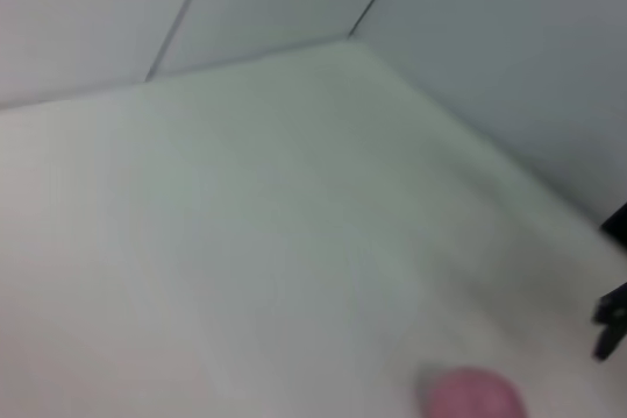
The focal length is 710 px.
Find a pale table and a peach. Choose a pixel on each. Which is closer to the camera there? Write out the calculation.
Pale table: pixel (182, 225), depth ≈ 49.2 cm
Peach: pixel (475, 404), depth ≈ 43.5 cm
Depths: 43.5 < 49.2
Closer: peach
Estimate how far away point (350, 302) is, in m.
0.52
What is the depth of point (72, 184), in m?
0.47
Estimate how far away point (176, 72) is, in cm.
63.0
